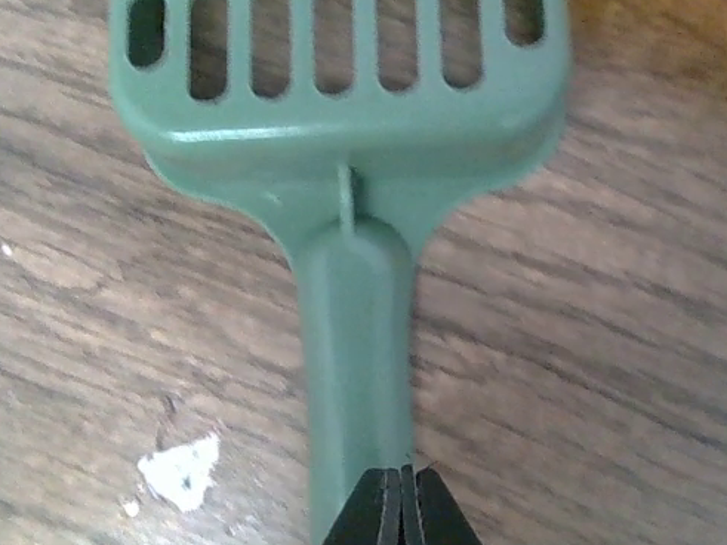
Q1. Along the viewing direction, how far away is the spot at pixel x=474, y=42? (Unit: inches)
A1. 4.8 in

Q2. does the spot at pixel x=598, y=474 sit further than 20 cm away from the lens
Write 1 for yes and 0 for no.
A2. 0

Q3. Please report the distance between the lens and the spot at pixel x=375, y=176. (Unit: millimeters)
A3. 117 mm

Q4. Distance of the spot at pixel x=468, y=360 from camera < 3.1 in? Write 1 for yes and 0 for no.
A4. 0

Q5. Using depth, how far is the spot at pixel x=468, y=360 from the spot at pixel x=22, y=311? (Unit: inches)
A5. 3.6 in

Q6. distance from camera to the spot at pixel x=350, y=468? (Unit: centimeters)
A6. 10.6 cm

